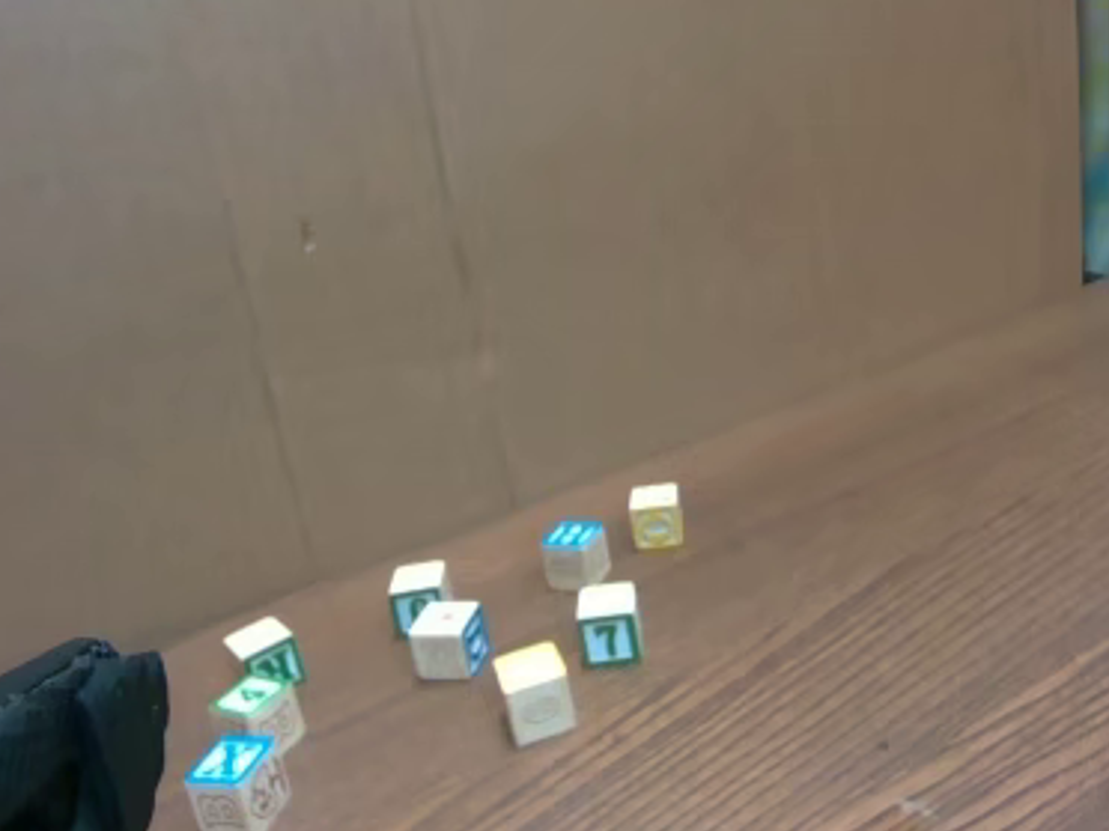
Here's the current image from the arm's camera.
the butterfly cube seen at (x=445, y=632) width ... 3.9 centimeters
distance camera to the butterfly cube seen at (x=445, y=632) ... 50.8 centimeters
